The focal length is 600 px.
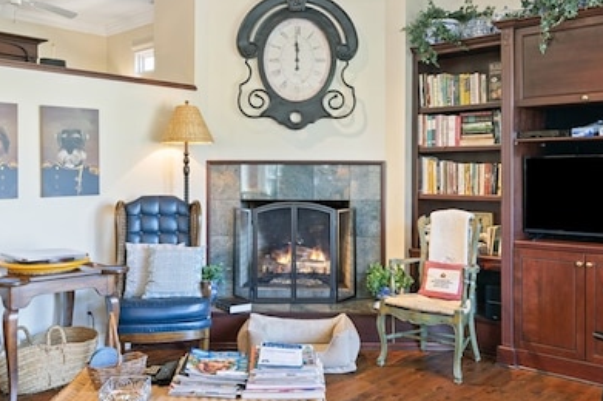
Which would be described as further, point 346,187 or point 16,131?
point 346,187

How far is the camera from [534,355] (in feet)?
13.3

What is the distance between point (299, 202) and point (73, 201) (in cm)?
173

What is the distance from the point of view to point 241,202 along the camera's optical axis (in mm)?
4882

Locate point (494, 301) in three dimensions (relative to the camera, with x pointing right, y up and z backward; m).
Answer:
(1.39, -0.73, -4.40)

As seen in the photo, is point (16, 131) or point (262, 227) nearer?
point (16, 131)

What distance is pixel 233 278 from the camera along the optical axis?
4.82 meters

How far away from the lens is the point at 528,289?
4.07m

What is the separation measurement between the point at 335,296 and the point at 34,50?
14.0 feet

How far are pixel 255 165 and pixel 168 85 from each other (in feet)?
3.06

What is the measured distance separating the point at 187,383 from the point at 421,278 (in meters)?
2.48

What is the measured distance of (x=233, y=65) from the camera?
4905 millimetres

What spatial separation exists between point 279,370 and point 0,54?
531 centimetres

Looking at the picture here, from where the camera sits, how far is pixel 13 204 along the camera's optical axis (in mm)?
3865

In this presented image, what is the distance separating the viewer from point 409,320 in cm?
401

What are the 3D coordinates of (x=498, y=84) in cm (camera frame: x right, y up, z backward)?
(142, 84, -436)

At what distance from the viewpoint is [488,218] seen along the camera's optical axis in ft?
15.0

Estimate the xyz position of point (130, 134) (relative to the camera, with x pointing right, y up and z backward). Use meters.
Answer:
(-1.30, 0.50, -4.48)

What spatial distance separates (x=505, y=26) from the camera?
4.10 m

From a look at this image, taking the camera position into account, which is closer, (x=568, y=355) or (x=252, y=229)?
(x=568, y=355)

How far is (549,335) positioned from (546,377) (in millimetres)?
265
